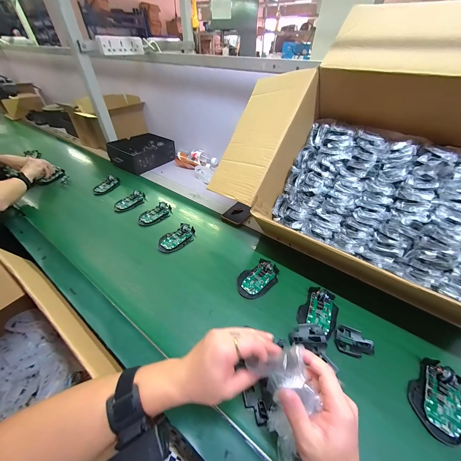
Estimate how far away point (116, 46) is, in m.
0.716
